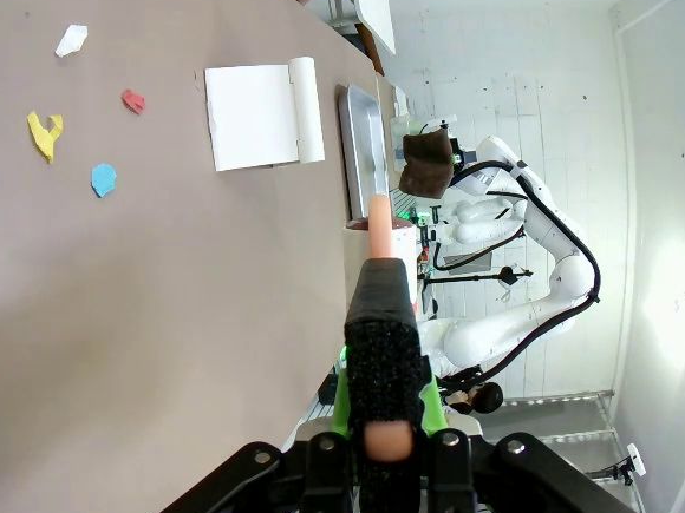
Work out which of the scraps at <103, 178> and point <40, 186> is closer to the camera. point <40, 186>
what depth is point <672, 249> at 2.557 m
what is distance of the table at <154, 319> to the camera 0.305 m
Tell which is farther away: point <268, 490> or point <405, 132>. point <405, 132>
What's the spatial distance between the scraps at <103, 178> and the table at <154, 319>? 0.113 m
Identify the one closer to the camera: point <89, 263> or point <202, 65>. point <89, 263>
